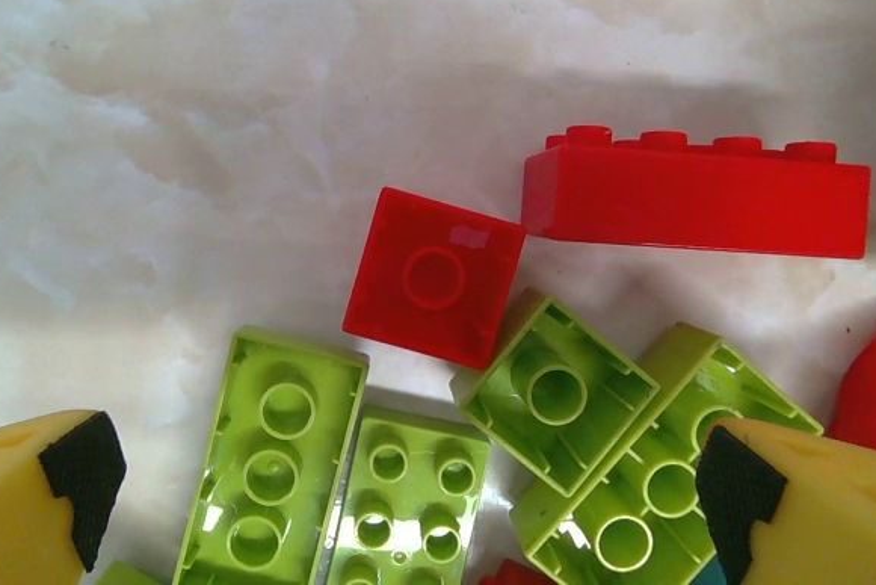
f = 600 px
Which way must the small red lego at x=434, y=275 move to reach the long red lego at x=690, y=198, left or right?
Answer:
Right.
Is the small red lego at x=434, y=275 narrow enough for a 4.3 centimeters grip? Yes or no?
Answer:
Yes.
